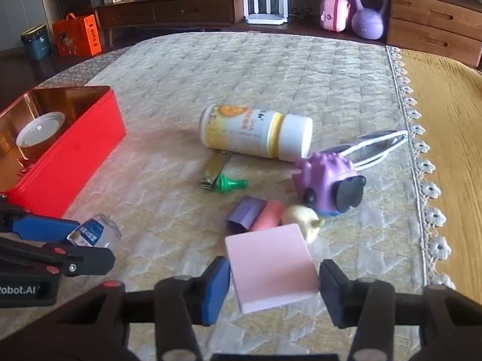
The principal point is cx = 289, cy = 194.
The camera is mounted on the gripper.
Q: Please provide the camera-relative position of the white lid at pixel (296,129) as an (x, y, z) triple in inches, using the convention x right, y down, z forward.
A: (0.7, -2.1, 11.2)
